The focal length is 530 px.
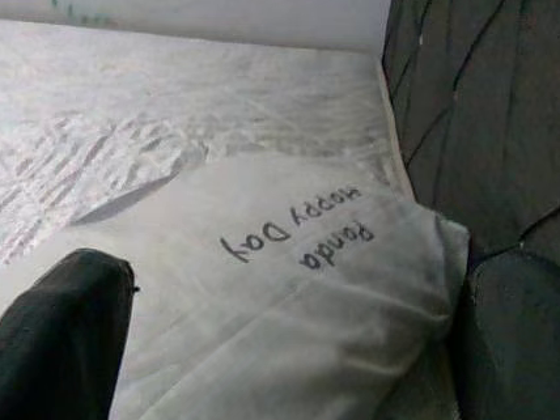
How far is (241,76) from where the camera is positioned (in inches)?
44.74

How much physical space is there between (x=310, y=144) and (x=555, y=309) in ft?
2.759

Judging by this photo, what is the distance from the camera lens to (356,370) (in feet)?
1.220

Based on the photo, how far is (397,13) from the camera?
1.114m

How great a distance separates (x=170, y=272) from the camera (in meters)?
0.373

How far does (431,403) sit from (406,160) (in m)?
0.446

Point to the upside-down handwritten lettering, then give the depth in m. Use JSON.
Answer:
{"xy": [296, 232], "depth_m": 0.427}

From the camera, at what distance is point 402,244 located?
471 millimetres

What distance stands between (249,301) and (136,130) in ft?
2.048

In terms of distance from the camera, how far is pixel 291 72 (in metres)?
1.164

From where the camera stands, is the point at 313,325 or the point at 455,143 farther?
the point at 455,143

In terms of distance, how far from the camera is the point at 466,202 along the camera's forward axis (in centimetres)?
54.8

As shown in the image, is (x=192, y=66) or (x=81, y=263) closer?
(x=81, y=263)

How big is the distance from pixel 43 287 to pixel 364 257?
1.224ft

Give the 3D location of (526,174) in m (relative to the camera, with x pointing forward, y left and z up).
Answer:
(0.415, -0.188, 0.026)

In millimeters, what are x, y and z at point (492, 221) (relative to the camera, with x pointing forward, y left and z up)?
(470, -185, -11)

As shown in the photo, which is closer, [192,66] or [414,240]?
[414,240]

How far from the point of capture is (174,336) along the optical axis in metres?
0.331
